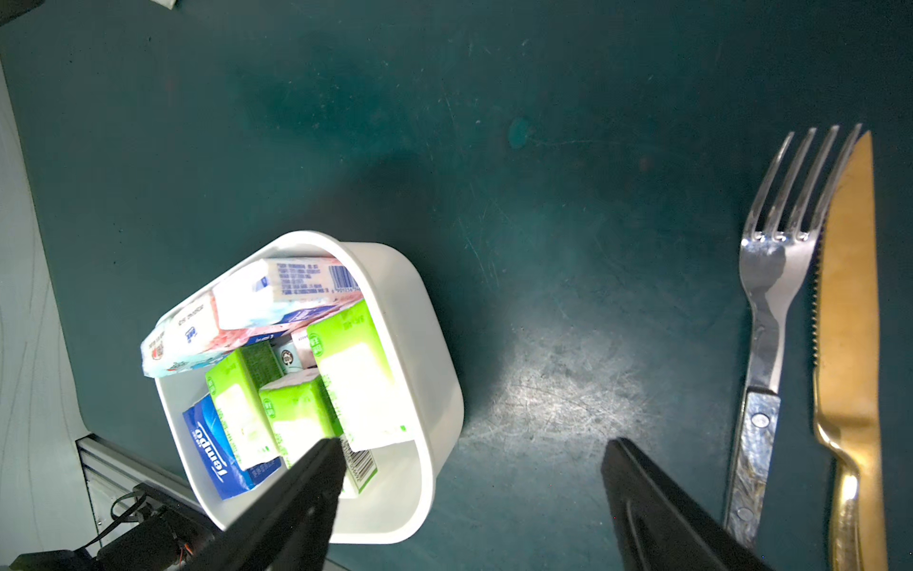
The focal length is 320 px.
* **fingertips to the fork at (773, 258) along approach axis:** 7.2 centimeters
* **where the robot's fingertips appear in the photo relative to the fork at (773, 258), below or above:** below
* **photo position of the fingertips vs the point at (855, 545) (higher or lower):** higher
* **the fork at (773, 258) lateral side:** right
